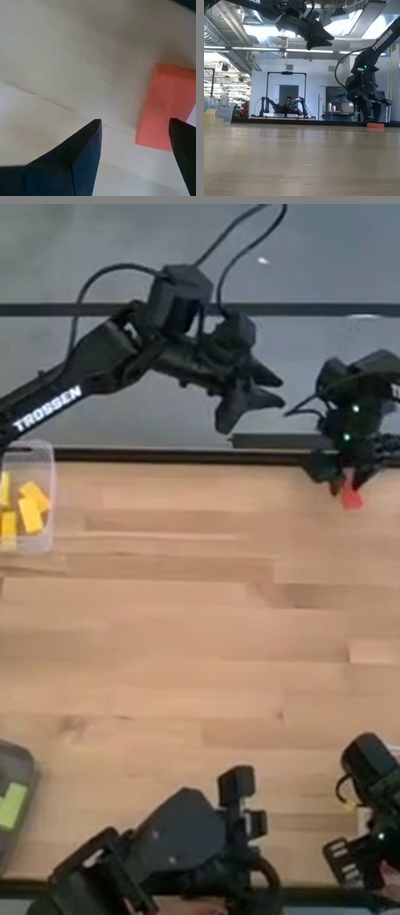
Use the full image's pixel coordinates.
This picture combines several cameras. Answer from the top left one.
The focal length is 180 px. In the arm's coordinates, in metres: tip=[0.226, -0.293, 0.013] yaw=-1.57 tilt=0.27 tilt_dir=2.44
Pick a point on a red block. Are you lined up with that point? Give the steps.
Red block: at (169, 106)
Spot straight below the gripper: (138, 112)
Error right in the picture ≈ 0.018 m
Error up in the picture ≈ 0.013 m
Picture right, in the arm's axes = (cos(yaw), sin(yaw)) = (cos(-1.57), sin(-1.57)) = (0.001, -1.000)
Picture up, in the arm's axes = (-sin(yaw), cos(yaw)) = (1.000, 0.001)
Move = error right * picture right + error up * picture up = 0.018 * (0.001, -1.000) + 0.013 * (1.000, 0.001) = (0.013, -0.018) m
Target = tip + move = (0.226, -0.293) + (0.013, -0.018) = (0.239, -0.311) m
Length of the move = sqrt(0.013^2 + (-0.018)^2) = 0.022 m
Lined up (within 0.02 m)? 0.022 >= 0.02, so no
